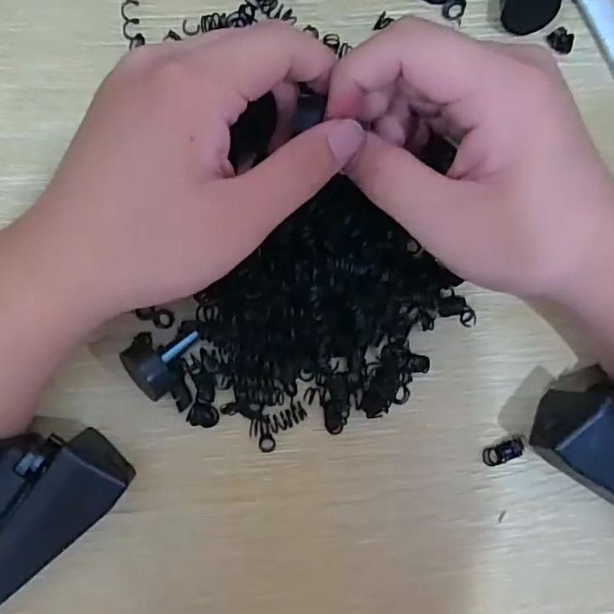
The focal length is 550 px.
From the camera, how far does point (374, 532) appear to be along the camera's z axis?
0.249 meters

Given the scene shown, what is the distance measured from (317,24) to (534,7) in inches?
3.91

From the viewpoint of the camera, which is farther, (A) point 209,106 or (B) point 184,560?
(B) point 184,560

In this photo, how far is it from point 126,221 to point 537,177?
0.137 metres

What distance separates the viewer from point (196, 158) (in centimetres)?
17.6

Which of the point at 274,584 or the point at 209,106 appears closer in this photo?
the point at 209,106

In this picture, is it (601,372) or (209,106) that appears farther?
(601,372)

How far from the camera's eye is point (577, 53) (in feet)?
0.919

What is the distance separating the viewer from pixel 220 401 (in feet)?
0.794

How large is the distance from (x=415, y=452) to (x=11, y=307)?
0.588ft

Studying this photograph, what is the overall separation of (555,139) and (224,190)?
11.2cm

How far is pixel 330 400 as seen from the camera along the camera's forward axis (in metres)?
0.248

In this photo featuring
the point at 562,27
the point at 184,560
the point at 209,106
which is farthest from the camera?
the point at 562,27

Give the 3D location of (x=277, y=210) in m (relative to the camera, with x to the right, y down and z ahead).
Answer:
(-0.011, -0.034, 0.194)

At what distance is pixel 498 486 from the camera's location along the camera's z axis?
0.848ft

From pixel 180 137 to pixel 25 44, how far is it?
0.134 meters

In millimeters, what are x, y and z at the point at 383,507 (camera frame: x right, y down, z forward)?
(34, 90, 251)

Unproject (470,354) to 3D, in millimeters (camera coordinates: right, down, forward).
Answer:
(75, 22, 262)

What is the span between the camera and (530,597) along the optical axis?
0.257m

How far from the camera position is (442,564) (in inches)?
9.94

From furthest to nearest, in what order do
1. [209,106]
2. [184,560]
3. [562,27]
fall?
[562,27] → [184,560] → [209,106]

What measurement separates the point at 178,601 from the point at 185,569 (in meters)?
0.013

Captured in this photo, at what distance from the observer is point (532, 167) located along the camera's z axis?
0.187m
